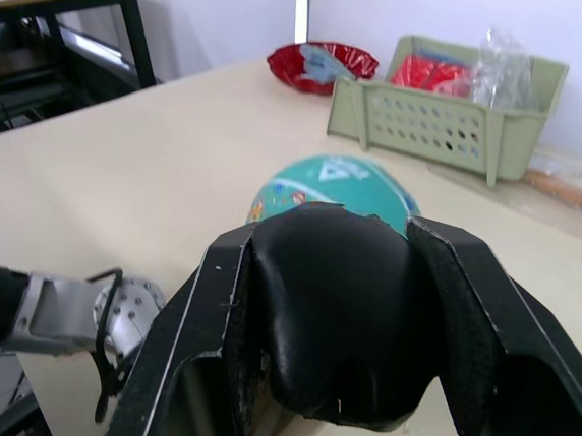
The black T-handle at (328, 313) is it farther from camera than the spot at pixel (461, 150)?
No
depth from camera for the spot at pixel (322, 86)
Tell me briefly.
It's about 30.5 in away.
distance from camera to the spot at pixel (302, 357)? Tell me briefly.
I'd estimate 2.6 in.
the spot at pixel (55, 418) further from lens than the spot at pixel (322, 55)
No
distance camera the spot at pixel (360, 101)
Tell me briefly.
Close to 23.9 in.
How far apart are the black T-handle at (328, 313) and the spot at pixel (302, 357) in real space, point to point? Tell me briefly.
About 0.3 in, straight-line.
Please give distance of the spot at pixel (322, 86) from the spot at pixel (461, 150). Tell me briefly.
It's about 12.6 in.
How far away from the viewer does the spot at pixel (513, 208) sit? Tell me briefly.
Somewhere near 21.3 in.
